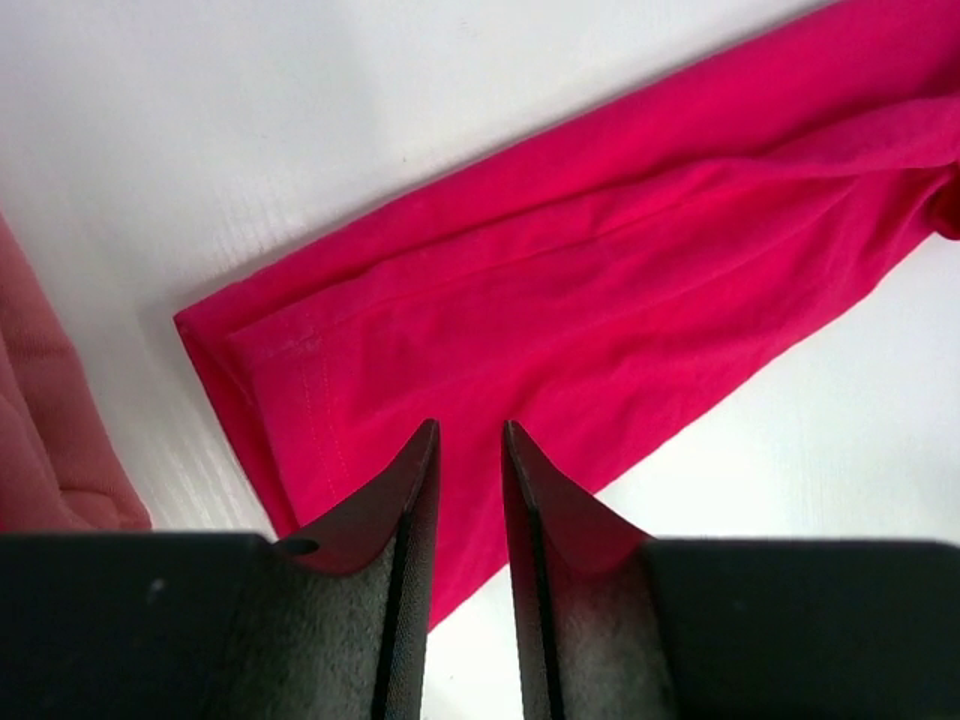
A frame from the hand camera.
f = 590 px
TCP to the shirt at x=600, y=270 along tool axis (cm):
10.9
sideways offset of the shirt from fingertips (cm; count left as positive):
-5.5
